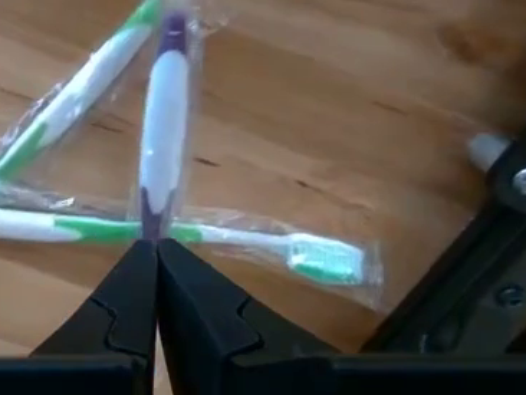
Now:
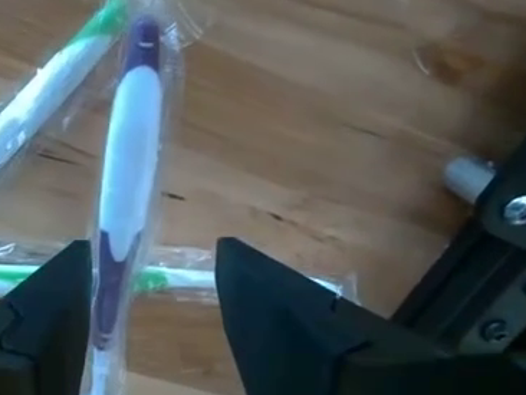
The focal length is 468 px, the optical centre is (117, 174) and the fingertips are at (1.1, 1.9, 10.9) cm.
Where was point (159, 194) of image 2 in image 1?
[192, 161]
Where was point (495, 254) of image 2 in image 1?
[514, 225]
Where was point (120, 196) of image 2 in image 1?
[155, 157]
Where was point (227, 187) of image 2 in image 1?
[257, 156]
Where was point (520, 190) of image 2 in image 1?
out of view
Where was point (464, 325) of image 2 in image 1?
[480, 291]
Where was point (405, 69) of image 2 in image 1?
[425, 49]
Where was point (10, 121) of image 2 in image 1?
[69, 96]
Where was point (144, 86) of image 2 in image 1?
[173, 68]
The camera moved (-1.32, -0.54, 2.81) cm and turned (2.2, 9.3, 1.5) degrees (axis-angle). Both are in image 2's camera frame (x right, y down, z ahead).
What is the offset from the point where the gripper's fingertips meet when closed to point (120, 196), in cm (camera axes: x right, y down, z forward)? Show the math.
Match in image 1: (155, 157)
Lens distortion: small
Corrected for the turn = (155, 157) rotated by (-2.2, -9.3, -1.5) degrees = (79, 175)
Shift in x = 79 - 120 = -41 px
Pixels from centre = 79 - 117 = -38 px
Depth = (focal length · move right - pixels from centre · move ahead) / shift = (468 · (-1.32) - (-38) · 2.81) / (-41) = (-617.76 - (-106.78)) / (-41) = -510.98 / (-41) = 12.5 cm
Right of the camera = (x - centre x) · depth / focal length = (120 - 117) · 12.5 / 468 = 0.1 cm
Down from the camera = (y - centre y) · depth / focal length = (196 - 174) · 12.5 / 468 = 0.6 cm
Offset = (right, down, depth) - fingertips = (0.1, 0.6, 12.5) - (1.1, 1.9, 10.9) = (-1.0, -1.3, 1.6) cm
Between the fingers? no
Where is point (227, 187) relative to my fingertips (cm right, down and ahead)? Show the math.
Match in image 1: (257, 156)
Lens distortion: small
Corrected for the turn = (257, 156) rotated by (-2.2, -9.3, -1.5) degrees = (177, 172)
Shift in x = 177 - 227 = -50 px
Pixels from centre = 177 - 117 = 60 px
Depth = (focal length · move right - pixels from centre · move ahead) / shift = (468 · (-1.32) - 60 · 2.81) / (-50) = (-617.76 - 168.6) / (-50) = -786.36 / (-50) = 15.7 cm
Right of the camera = (x - centre x) · depth / focal length = (227 - 117) · 15.7 / 468 = 3.7 cm
Down from the camera = (y - centre y) · depth / focal length = (187 - 174) · 15.7 / 468 = 0.4 cm
Offset = (right, down, depth) - fingertips = (3.7, 0.4, 15.7) - (1.1, 1.9, 10.9) = (2.6, -1.5, 4.8) cm
Between the fingers? no
